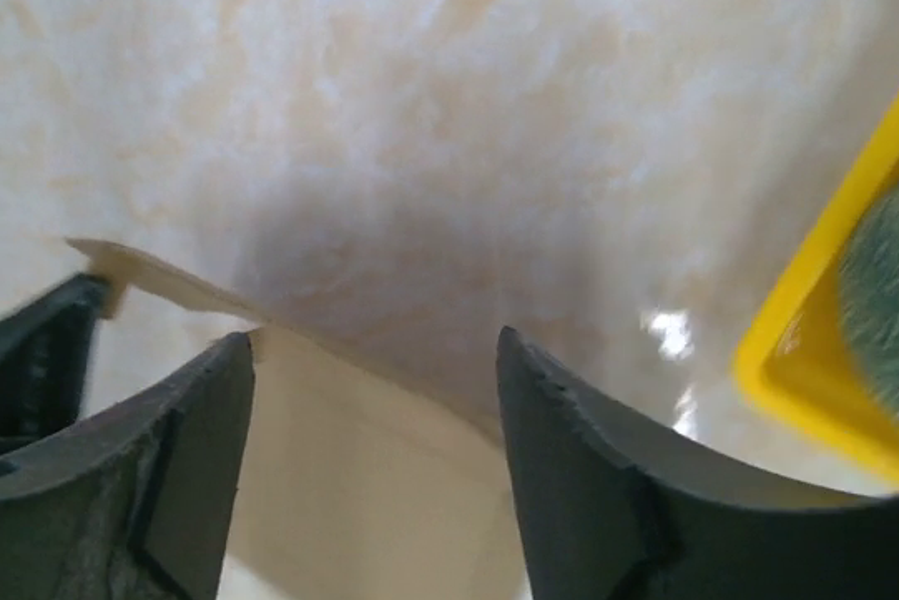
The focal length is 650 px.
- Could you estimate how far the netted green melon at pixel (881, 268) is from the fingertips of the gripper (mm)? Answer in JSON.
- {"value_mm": 178}
